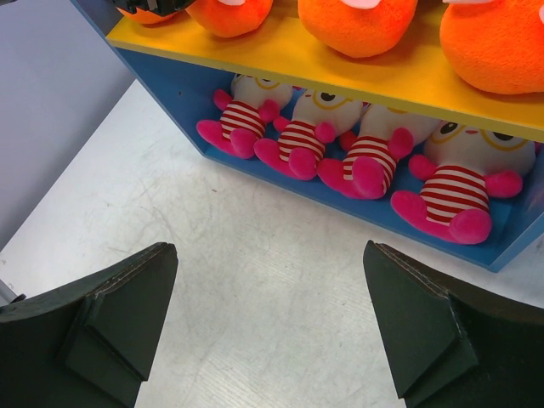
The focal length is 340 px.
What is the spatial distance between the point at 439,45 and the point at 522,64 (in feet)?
0.273

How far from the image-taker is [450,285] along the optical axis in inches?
3.57

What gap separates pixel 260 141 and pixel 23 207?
1.903 feet

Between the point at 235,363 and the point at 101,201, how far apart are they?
430 mm

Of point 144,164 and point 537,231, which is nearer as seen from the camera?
point 537,231

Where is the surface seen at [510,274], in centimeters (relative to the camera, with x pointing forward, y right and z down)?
(40.9, 29.7, 8.8)

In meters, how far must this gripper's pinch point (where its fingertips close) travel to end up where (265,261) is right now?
0.372

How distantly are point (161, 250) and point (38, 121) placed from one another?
743mm

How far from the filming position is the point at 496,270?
0.407m

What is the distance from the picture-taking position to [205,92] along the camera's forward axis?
22.80 inches

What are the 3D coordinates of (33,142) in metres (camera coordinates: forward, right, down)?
(0.703, -0.502, -0.128)

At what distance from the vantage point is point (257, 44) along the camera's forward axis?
1.029 ft

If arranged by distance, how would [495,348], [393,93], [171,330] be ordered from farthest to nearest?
[171,330]
[393,93]
[495,348]

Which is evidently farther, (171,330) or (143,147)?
(143,147)

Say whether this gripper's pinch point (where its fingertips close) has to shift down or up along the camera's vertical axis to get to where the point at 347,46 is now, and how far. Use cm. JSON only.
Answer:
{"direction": "up", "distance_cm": 13.3}

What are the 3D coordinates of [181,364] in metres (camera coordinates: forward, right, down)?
(0.483, -0.129, 0.235)

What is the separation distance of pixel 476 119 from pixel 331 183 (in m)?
0.274

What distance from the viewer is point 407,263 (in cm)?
11.0

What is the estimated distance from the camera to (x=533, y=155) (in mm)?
388

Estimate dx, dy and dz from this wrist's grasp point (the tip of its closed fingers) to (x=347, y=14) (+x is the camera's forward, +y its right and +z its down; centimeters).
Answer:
(7.0, 5.4, -14.3)

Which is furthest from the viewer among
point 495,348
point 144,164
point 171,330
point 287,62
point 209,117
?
point 144,164

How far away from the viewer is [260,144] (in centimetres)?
52.0

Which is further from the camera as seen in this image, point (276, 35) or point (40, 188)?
point (40, 188)

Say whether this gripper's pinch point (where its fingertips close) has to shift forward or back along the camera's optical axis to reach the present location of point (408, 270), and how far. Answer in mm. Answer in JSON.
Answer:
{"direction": "back", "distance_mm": 46}

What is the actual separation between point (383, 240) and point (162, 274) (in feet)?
1.308

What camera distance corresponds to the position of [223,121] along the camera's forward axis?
571 millimetres

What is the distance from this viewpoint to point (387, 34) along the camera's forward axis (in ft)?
0.736
